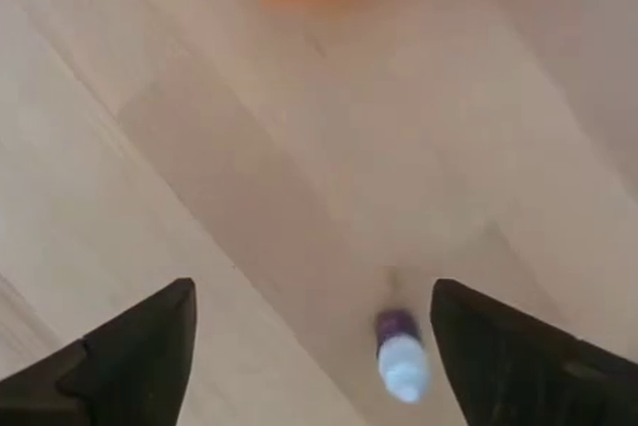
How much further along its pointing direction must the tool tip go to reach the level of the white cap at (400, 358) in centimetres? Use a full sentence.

Depth-wise, along the approach, the white cap at (400, 358) lies in front of the fingers by 4.6 centimeters.

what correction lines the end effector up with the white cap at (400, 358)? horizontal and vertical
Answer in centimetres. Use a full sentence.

The in-plane displacement between the gripper axis and the white cap at (400, 358) amounts to 3.3 centimeters right and 4.9 centimeters down.

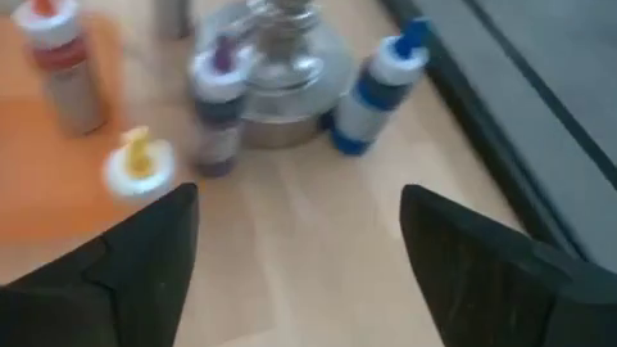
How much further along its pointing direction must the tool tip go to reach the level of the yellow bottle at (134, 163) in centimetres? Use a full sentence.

Depth-wise, along the approach, the yellow bottle at (134, 163) lies in front of the fingers by 6.6 centimeters.

